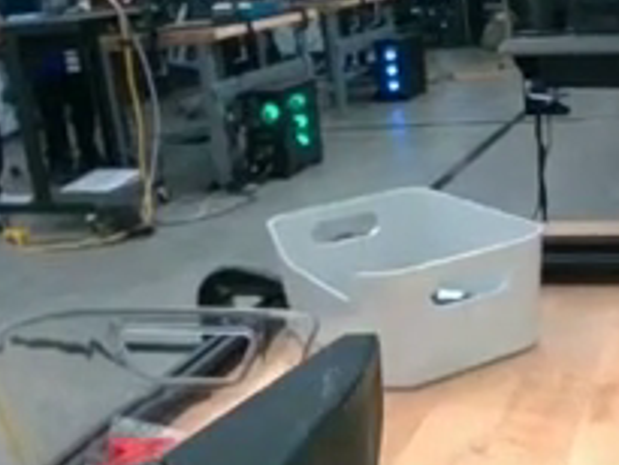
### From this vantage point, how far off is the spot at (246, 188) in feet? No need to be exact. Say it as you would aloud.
Seventeen feet

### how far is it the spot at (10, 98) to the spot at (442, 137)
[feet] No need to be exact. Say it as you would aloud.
Seven feet

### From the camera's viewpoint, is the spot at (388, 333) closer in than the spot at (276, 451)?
No

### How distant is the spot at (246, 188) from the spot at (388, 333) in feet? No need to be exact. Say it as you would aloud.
Fifteen feet

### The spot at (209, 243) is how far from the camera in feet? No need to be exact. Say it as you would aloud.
Fourteen feet

